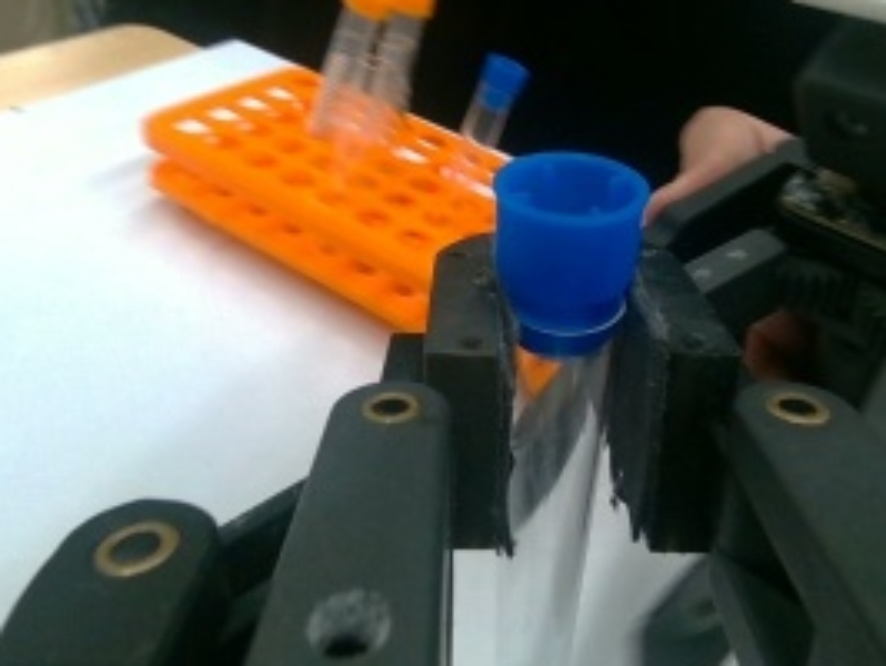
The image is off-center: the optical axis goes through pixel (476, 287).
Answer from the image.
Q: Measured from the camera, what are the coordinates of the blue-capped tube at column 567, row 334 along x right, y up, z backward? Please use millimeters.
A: (11, -6, -86)
